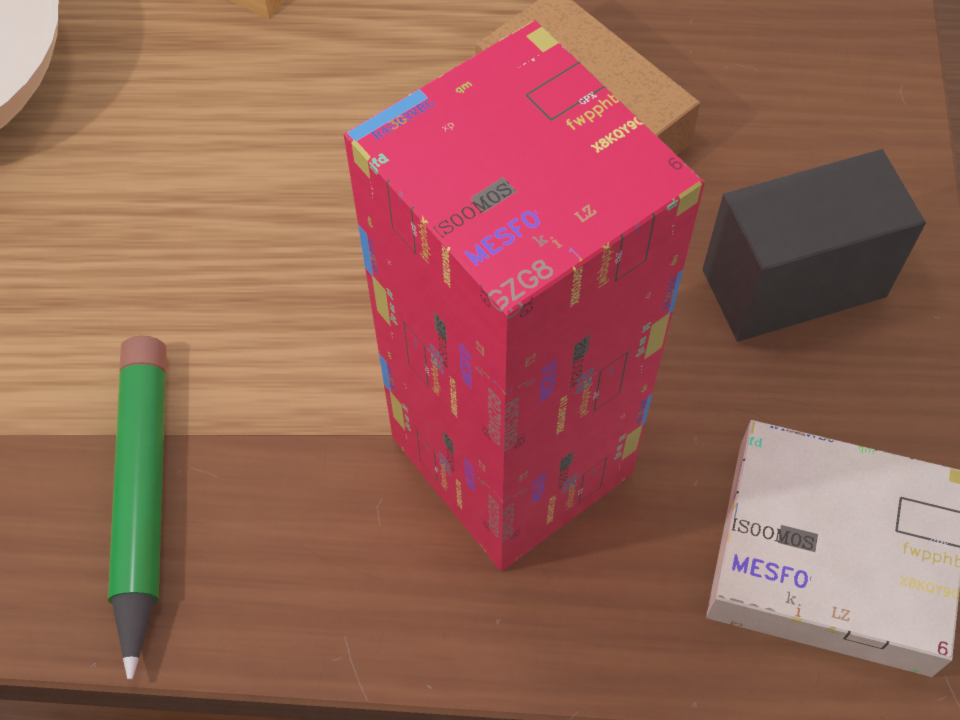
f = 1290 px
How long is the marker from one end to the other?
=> I make the marker about 138 mm.
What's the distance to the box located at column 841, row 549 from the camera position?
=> 474 mm.
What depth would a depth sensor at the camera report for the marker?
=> The camera is 494 mm from the marker.
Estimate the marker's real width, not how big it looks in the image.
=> roughly 18 mm
